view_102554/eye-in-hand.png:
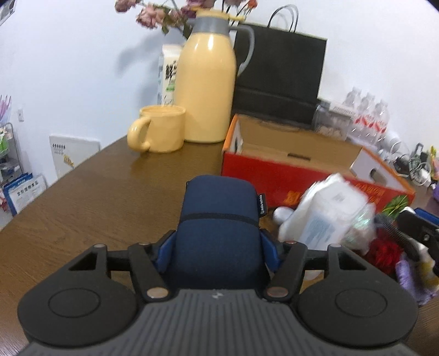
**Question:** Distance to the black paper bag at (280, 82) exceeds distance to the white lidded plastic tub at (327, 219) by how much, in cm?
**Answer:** 35.4

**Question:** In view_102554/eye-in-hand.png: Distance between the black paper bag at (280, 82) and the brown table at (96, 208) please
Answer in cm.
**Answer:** 52.0

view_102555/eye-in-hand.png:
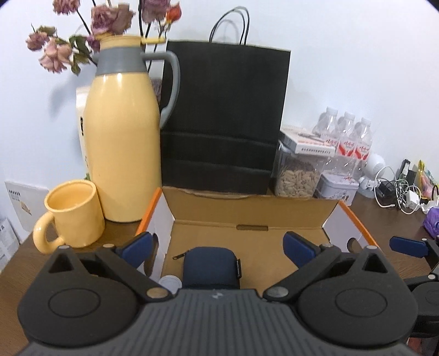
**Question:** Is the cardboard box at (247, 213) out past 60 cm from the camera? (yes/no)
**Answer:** no

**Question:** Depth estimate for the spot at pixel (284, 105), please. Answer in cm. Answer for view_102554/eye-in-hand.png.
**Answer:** 51.8

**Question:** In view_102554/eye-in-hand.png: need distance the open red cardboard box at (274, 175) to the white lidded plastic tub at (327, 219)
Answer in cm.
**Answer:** 10.5

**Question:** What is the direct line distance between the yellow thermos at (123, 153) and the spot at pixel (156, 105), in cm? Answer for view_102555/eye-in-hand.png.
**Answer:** 9.5

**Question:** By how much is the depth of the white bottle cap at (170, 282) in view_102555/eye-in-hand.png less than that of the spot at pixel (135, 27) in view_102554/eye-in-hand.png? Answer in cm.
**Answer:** 32.0

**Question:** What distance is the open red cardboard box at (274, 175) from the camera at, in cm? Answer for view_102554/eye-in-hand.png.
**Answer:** 23.7

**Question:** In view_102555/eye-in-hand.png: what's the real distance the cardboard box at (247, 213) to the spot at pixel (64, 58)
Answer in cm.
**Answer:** 45.7

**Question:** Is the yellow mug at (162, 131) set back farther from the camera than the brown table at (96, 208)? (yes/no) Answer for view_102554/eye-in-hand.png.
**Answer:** yes

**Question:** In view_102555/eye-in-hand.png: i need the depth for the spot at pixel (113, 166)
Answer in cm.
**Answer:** 29.0

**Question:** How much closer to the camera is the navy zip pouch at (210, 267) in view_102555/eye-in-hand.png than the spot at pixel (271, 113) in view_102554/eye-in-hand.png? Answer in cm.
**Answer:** 29.8

